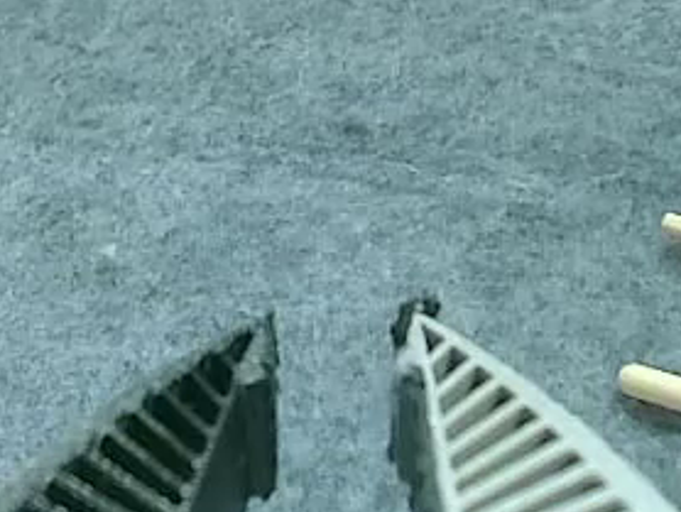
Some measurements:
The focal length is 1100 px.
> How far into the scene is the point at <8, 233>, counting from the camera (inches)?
10.1
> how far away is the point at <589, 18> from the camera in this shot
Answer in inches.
9.3
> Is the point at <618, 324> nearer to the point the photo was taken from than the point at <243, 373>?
No
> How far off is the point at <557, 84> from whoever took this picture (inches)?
9.1
